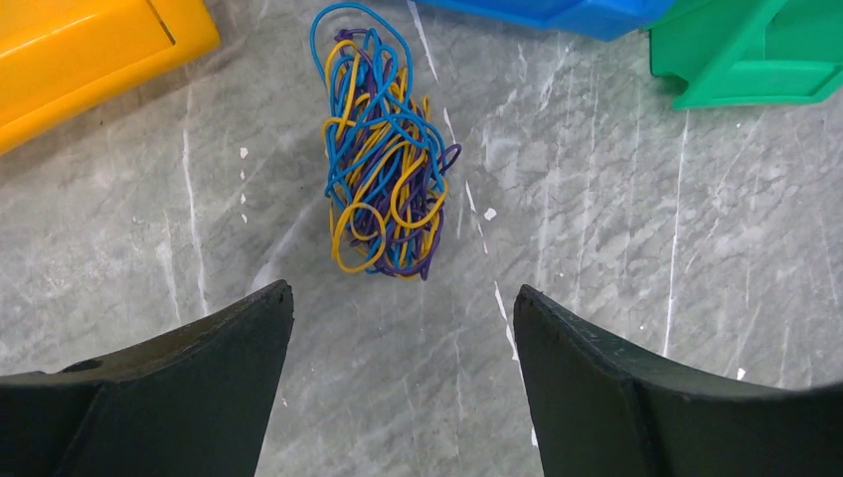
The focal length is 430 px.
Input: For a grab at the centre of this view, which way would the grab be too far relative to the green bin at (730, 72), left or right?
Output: left
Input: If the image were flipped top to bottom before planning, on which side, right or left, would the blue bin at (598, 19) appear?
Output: right
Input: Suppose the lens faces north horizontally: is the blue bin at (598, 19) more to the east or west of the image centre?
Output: east
